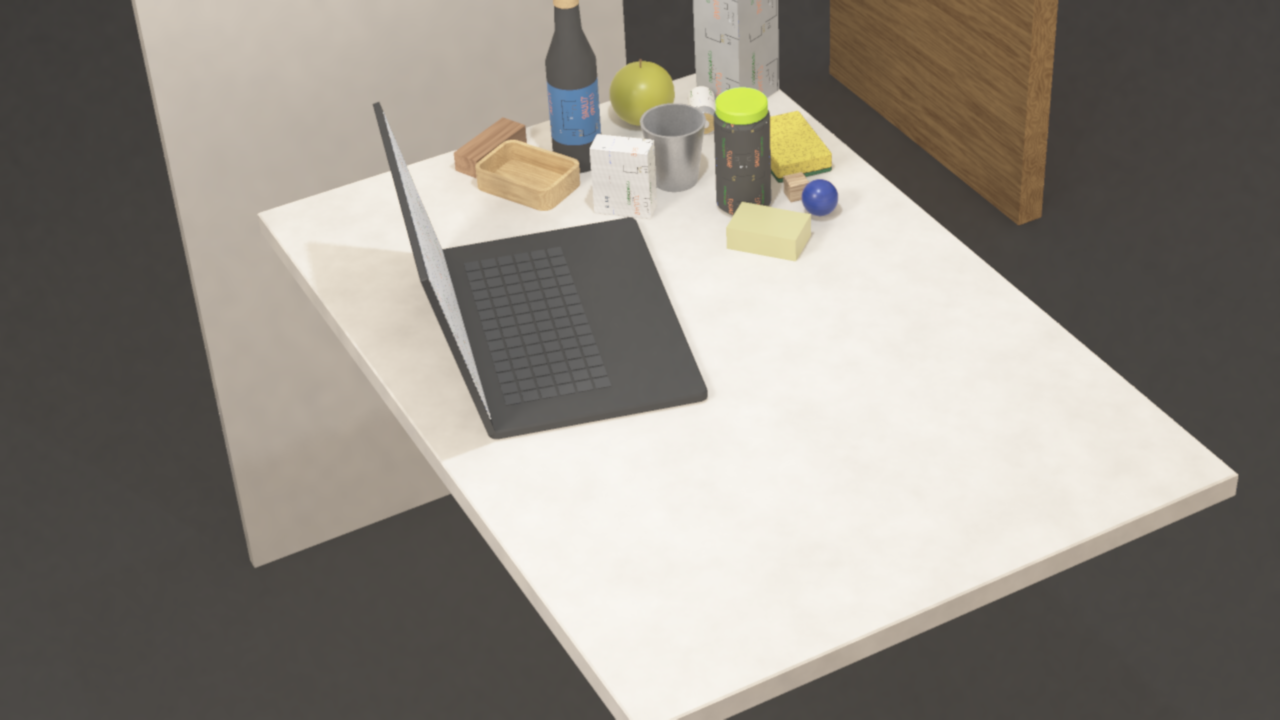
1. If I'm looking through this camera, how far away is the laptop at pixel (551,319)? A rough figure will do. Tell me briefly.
Roughly 2.4 meters.
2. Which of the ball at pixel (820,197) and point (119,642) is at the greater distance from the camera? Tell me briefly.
The farther one is point (119,642).
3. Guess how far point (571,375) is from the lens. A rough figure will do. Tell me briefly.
I'd estimate 2.3 meters.
